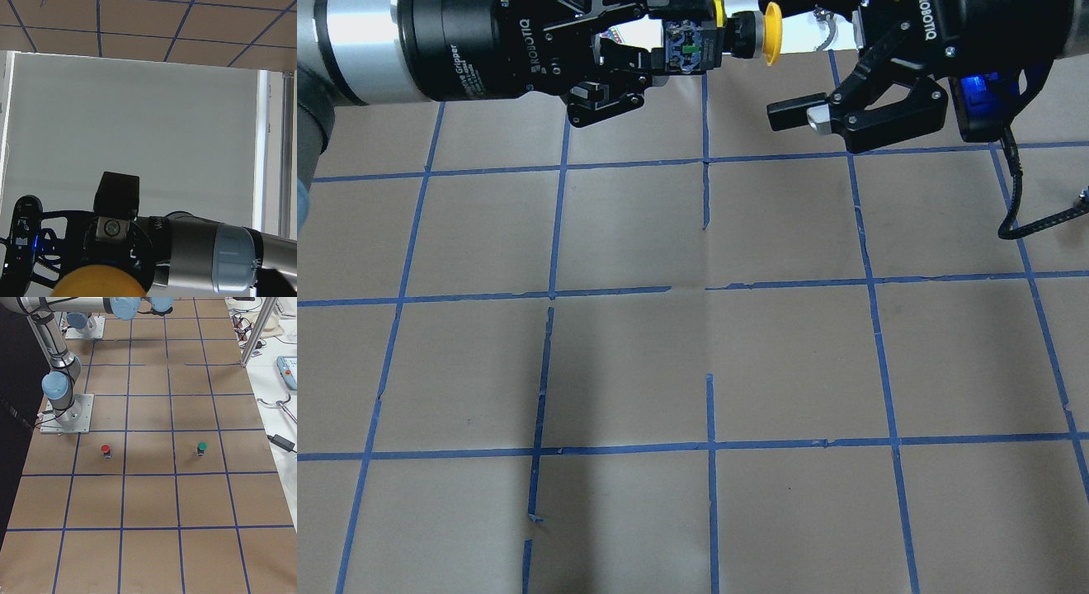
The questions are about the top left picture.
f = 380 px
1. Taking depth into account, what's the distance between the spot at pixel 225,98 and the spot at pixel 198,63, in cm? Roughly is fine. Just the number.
115
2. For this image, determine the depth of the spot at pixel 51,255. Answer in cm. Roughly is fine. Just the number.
38
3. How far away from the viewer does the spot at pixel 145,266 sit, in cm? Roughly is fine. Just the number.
34
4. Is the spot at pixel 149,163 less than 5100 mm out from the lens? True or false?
True
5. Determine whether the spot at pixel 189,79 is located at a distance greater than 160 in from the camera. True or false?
False
